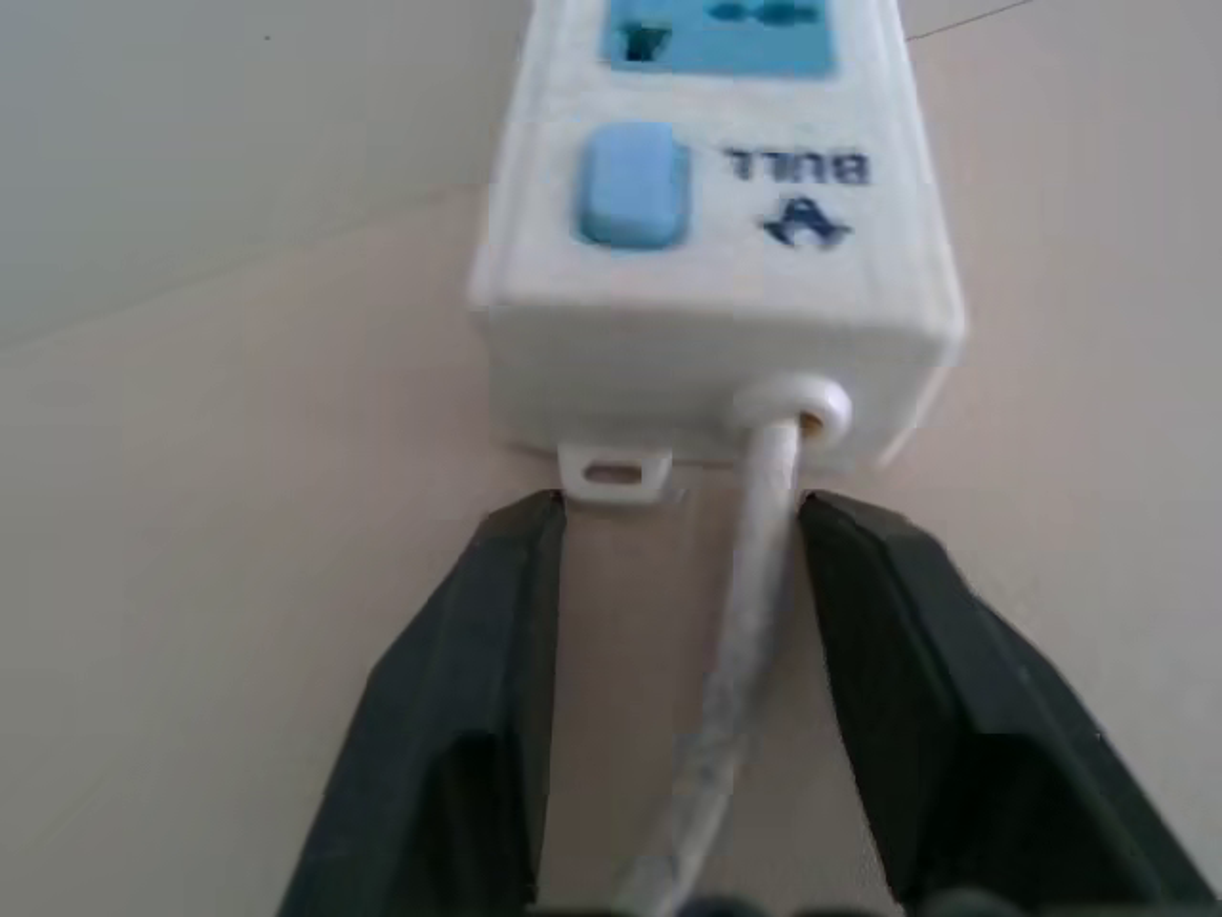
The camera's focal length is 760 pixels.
the power strip at <716, 230> distance from the blue switch button at <632, 184> (cm)	1
